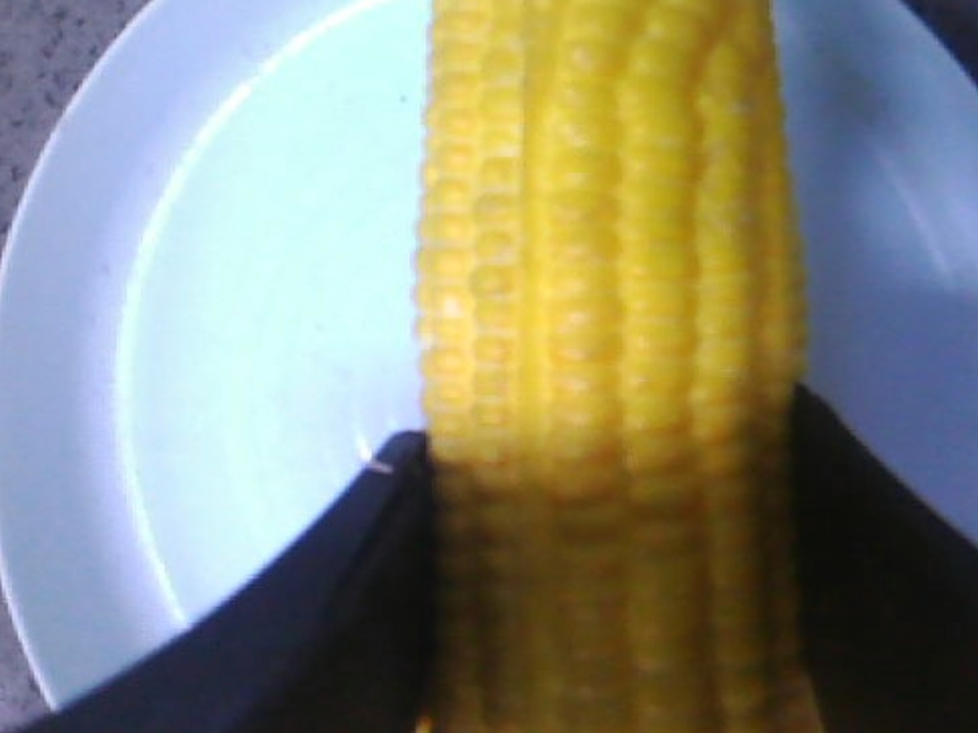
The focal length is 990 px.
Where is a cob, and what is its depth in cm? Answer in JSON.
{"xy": [607, 274], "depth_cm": 10.3}
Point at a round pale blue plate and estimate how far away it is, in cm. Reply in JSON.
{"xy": [227, 294], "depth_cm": 18.8}
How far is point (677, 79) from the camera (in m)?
0.11
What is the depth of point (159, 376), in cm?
19.0
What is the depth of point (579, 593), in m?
0.10
